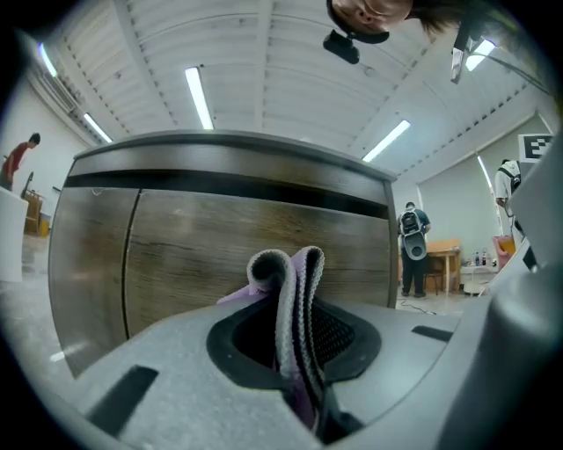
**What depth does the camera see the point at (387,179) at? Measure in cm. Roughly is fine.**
About 20 centimetres.

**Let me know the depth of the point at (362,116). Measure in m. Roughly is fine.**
About 1.73 metres from the camera.

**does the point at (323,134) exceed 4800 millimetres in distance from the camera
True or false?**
false

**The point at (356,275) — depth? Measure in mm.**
Looks like 152 millimetres.

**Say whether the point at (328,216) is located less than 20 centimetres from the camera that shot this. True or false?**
true

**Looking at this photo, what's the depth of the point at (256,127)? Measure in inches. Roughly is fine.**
Close to 83 inches.

